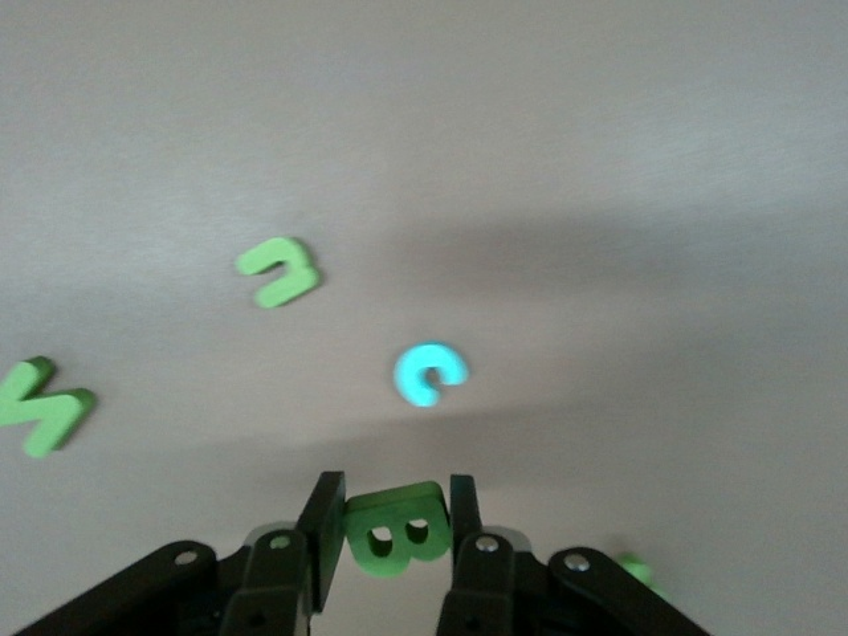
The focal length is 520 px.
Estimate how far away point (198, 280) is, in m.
0.200
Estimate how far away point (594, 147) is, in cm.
19.5
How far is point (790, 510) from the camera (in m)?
0.220
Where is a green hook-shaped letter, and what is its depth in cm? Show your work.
Pixel: (300, 272)
Endpoints: (263, 241), (293, 300)
Size in pixels = sqrt((293 - 263)^2 + (300 - 241)^2) = 66 px
Actual size: about 2.5 cm
Distance = focal length * actual size / size in pixels = 520 * 2.5 / 66 = 19.7 cm
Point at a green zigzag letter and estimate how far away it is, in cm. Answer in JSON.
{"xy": [41, 406], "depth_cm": 20.1}
